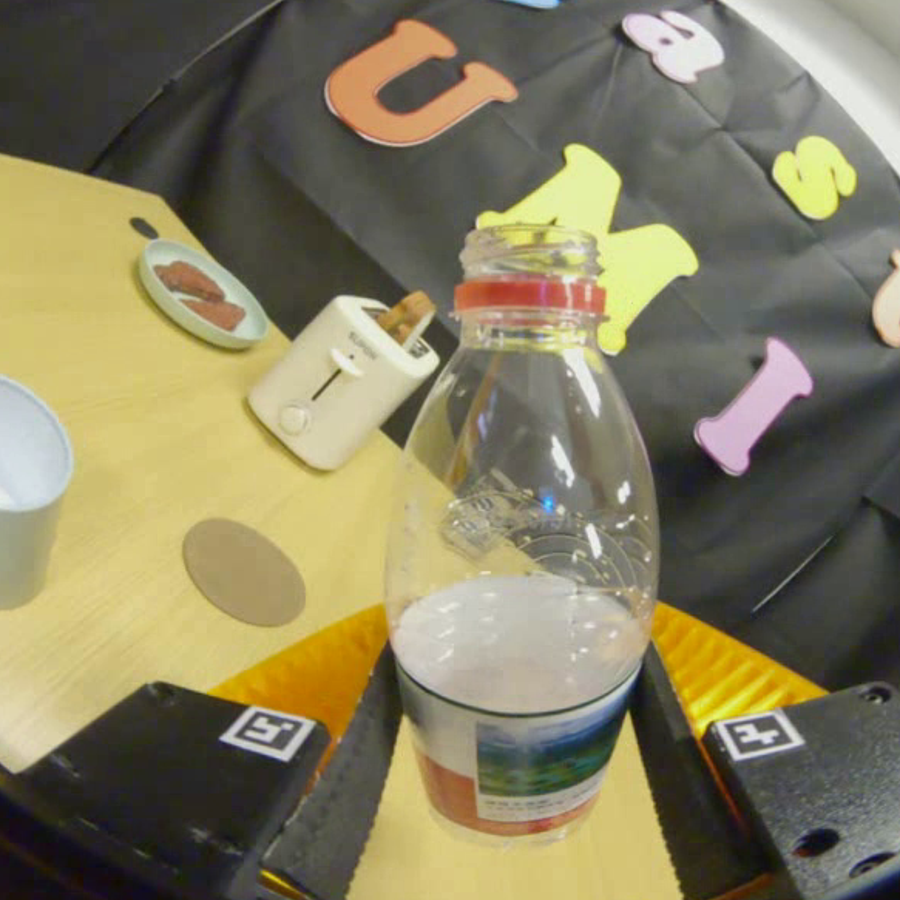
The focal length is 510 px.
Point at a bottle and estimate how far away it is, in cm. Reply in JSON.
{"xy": [527, 519], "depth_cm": 8.8}
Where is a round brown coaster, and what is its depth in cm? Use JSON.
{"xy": [246, 576], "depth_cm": 28.9}
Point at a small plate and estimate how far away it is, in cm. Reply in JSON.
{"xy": [164, 252], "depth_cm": 53.2}
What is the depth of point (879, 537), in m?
0.85
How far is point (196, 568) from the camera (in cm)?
25.8
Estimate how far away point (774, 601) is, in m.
0.93
